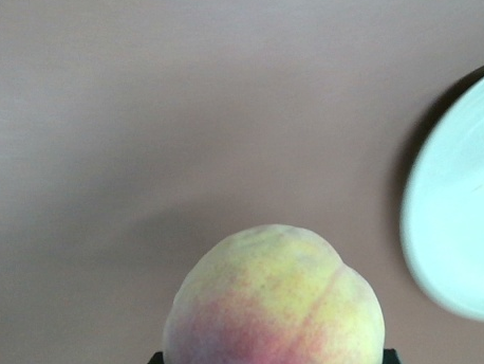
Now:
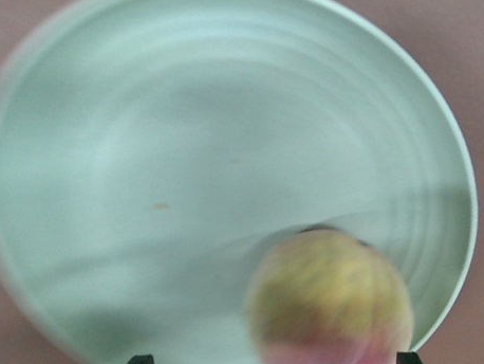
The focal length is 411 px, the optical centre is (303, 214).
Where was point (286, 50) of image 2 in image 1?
out of view
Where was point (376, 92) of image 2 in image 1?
out of view
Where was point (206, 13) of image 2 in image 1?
out of view
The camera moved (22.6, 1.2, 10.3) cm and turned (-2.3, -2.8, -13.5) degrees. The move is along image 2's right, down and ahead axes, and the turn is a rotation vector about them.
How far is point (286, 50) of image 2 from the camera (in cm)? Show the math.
Same point in image 1: out of view, so can't triangulate
Depth ≈ 17.2 cm
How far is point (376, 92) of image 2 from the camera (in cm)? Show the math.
Same point in image 1: out of view, so can't triangulate
Depth ≈ 17.7 cm
